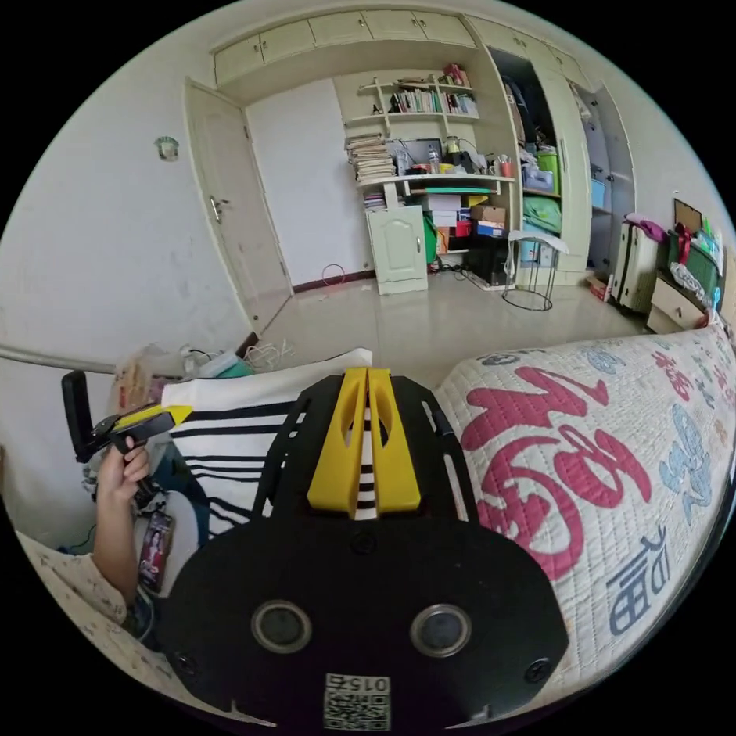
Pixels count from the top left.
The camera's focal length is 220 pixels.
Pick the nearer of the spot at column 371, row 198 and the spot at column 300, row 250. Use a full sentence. Comparing the spot at column 371, row 198 with the spot at column 300, row 250, the nearer to the camera is the spot at column 371, row 198.
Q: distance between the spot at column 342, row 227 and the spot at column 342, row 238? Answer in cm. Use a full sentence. distance from the spot at column 342, row 227 to the spot at column 342, row 238 is roughly 16 cm
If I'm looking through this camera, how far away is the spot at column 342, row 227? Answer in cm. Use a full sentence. Looking through the camera, the spot at column 342, row 227 is about 260 cm away.
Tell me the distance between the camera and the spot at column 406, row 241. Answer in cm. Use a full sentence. The scene depth at the spot at column 406, row 241 is 214 cm.
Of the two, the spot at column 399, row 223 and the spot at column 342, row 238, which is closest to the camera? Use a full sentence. Between the spot at column 399, row 223 and the spot at column 342, row 238, the lens is nearest to the spot at column 399, row 223.
